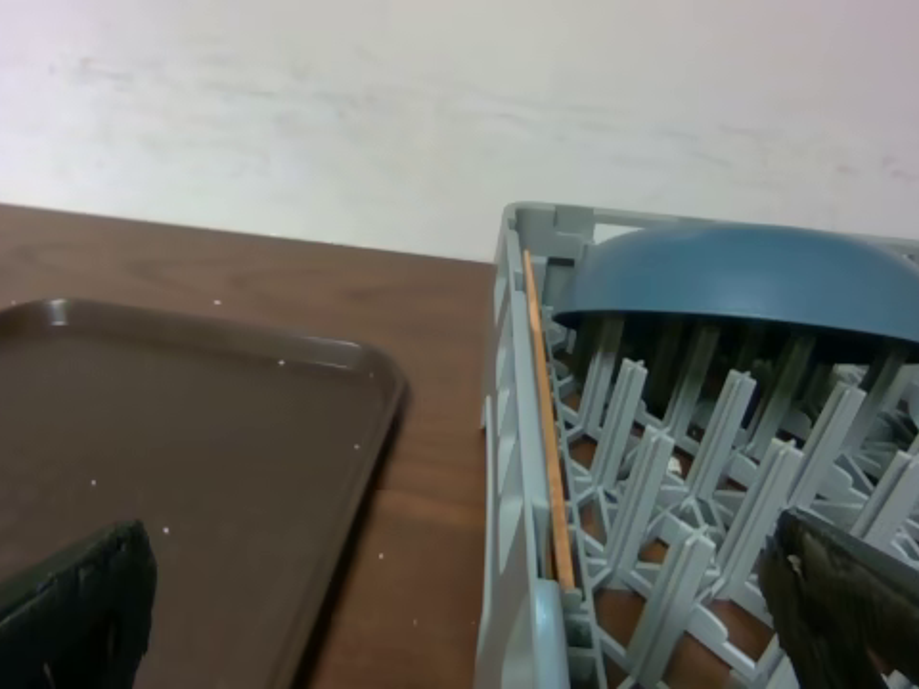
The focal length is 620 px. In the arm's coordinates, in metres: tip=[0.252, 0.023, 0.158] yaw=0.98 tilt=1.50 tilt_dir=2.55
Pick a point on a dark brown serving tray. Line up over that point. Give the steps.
Dark brown serving tray: at (94, 414)
Where the gripper would land: below the picture
Offset right in the picture ≈ -0.206 m
Offset up in the picture ≈ 0.236 m
Picture right, in the arm's axes = (cos(yaw), sin(yaw)) = (cos(0.98), sin(0.98)) = (0.557, 0.830)
Picture up, in the arm's axes = (-sin(yaw), cos(yaw)) = (-0.830, 0.557)
Move = offset right × picture right + offset up × picture up = -0.206 × (0.557, 0.830) + 0.236 × (-0.830, 0.557) = (-0.311, -0.040) m
New position = tip + move = (0.252, 0.023) + (-0.311, -0.040) = (-0.059, -0.017) m
Distance to move = √((-0.311)² + (-0.040)²) = 0.314 m
Lined up before moving (within 0.02 m)? 0.314 ≥ 0.02, so no
